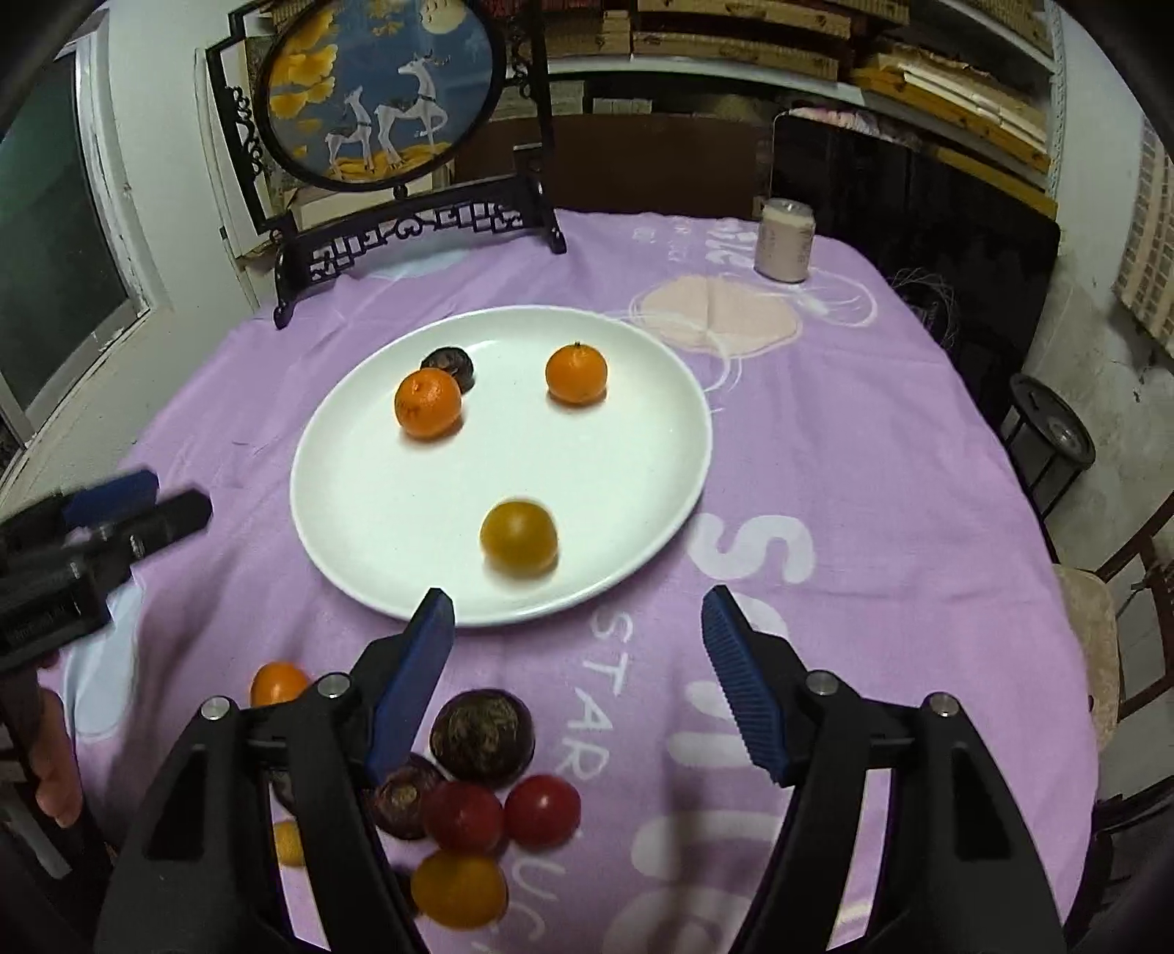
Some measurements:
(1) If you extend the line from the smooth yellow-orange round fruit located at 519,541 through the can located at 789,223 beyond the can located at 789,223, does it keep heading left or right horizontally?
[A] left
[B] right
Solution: [B]
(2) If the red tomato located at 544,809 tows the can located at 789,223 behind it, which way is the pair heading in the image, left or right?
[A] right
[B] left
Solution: [B]
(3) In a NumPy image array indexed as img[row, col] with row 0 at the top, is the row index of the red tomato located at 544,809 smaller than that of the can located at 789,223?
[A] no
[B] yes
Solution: [A]
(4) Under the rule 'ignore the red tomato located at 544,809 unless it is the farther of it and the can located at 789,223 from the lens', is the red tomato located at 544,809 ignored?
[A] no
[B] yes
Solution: [B]
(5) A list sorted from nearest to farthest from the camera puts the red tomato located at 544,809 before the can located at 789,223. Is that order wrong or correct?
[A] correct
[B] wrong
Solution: [A]
